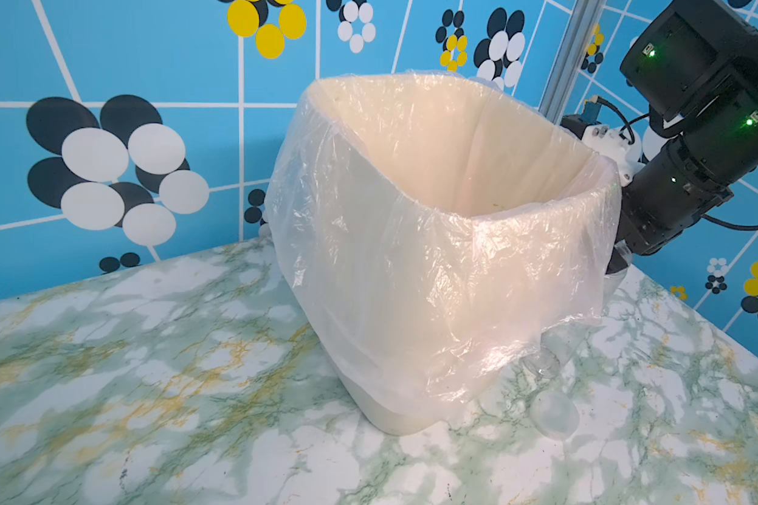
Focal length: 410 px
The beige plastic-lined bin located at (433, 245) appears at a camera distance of 9 inches.
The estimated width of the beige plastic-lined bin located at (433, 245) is 11 inches.
